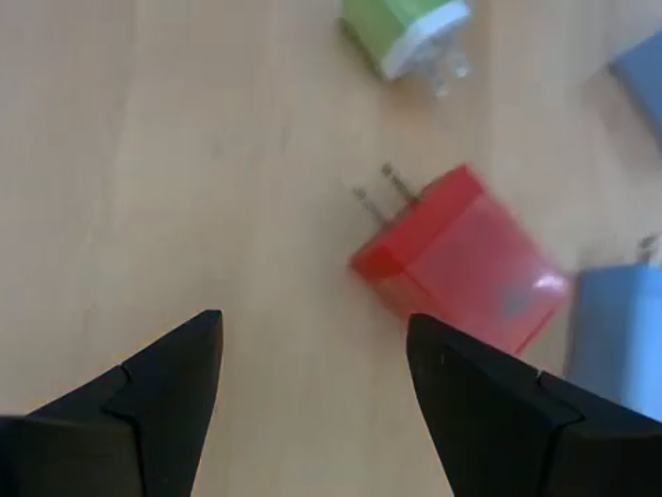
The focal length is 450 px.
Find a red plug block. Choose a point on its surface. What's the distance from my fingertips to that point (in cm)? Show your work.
Where the fingertips would meet: pixel (313, 331), depth ≈ 11.0 cm
Red plug block: pixel (453, 264), depth ≈ 13.6 cm
Forward = object depth − fingertip depth = 13.6 − 11.0 = 2.6 cm
Right of the fingertips ≈ 4.5 cm
Down from the fingertips ≈ -1.6 cm
Total distance = √(forward² + right² + down²) = √(2.6² + 4.5² + (-1.6)²) = 5.4 cm
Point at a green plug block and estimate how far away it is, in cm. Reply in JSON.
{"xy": [403, 29], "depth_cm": 15.0}
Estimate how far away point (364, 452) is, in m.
0.152
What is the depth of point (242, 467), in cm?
14.6
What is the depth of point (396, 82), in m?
0.176
